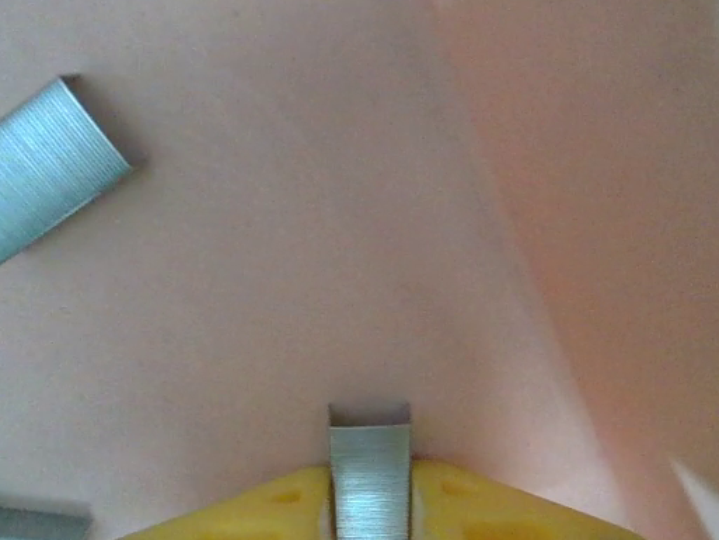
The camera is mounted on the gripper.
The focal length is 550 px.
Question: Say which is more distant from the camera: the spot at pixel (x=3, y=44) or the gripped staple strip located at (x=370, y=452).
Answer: The gripped staple strip located at (x=370, y=452)

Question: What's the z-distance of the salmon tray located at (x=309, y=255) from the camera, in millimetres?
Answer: Around 75 millimetres

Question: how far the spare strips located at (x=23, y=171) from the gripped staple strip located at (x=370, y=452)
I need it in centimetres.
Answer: Around 6.0 centimetres

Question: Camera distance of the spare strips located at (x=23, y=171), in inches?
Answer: Around 2.5 inches

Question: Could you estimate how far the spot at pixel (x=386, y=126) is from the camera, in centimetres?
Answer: Around 6.9 centimetres

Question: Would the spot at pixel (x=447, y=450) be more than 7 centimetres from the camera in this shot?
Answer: Yep

